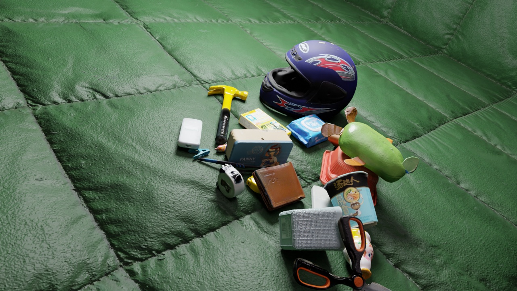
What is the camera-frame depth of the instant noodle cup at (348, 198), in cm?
87.6
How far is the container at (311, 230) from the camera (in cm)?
77.3
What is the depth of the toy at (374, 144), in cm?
97.3
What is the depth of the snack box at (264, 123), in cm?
111.2
